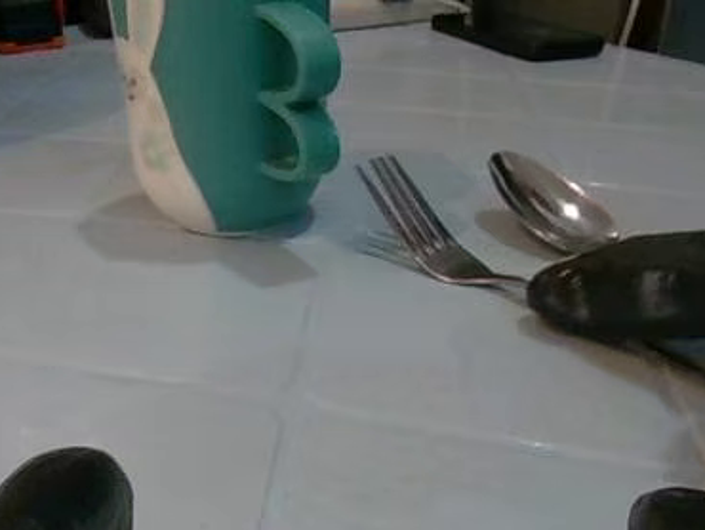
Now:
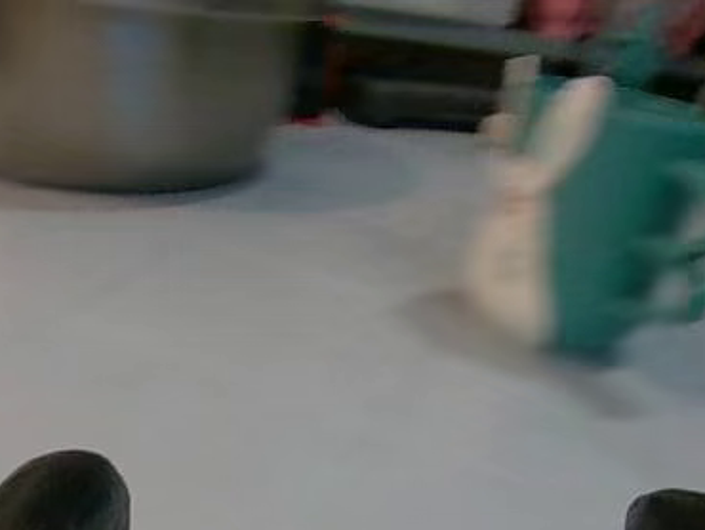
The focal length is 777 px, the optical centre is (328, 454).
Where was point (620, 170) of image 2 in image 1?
[207, 30]
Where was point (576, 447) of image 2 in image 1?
[232, 317]
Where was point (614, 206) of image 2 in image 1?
[217, 69]
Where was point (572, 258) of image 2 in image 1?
[200, 131]
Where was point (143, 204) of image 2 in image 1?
out of view
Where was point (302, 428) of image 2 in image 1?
out of view
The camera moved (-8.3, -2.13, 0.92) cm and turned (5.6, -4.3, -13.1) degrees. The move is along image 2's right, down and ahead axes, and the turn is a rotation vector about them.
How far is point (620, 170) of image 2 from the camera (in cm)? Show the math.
Same point in image 1: (207, 30)
Lens distortion: small
Without the rotation = (207, 30) rotated by (-5.6, 4.3, 13.1) degrees = (355, 116)
Parallax in x = 355 - 620 = -265 px
Pixels from centre = 355 - 328 = 27 px
Depth = (focal length · move right - pixels from centre · move ahead) / parallax = (777 · (-8.3) - 27 · 0.92) / (-265) = (-6449.1 - 24.84) / (-265) = -6473.94 / (-265) = 24.4 cm
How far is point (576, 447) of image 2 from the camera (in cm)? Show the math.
Same point in image 1: (232, 317)
Lens distortion: small
Without the rotation = (232, 317) rotated by (-5.6, 4.3, 13.1) degrees = (315, 383)
Parallax in x = 315 - 576 = -261 px
Pixels from centre = 315 - 328 = -13 px
Depth = (focal length · move right - pixels from centre · move ahead) / parallax = (777 · (-8.3) - (-13) · 0.92) / (-261) = (-6449.1 - (-11.96)) / (-261) = -6437.14 / (-261) = 24.7 cm
